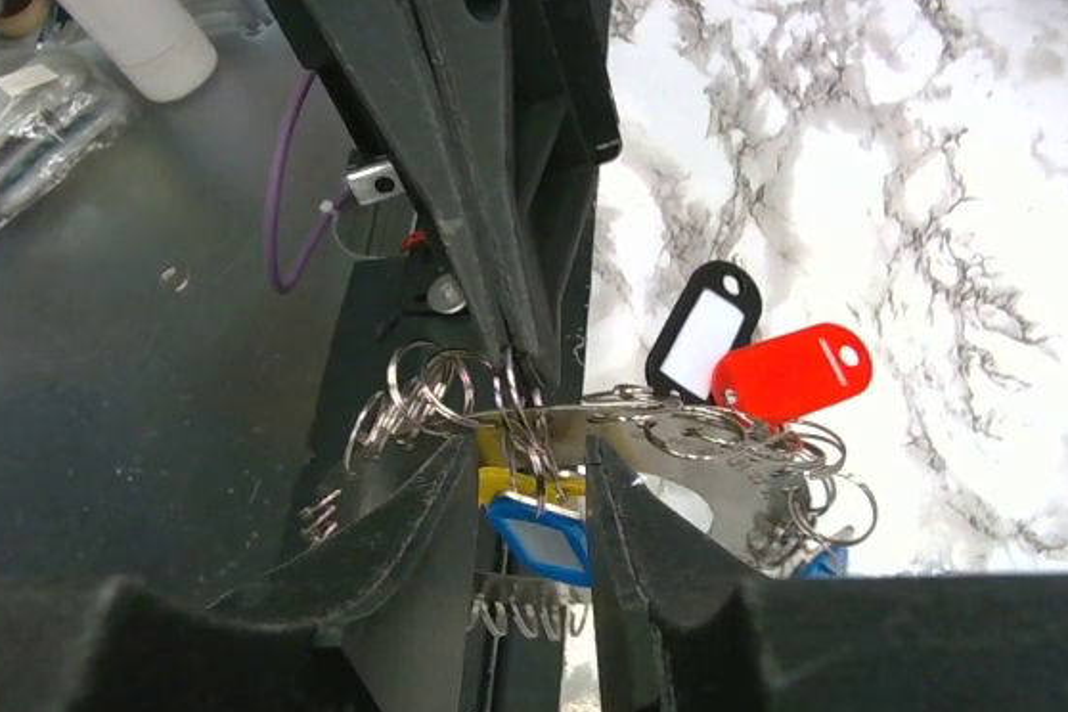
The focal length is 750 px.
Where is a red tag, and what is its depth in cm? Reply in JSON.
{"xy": [778, 379], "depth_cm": 18.1}
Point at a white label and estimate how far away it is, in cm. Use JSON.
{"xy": [33, 73], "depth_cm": 62.0}
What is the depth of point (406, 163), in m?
0.157
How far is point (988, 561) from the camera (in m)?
0.319
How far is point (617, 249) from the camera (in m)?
0.458
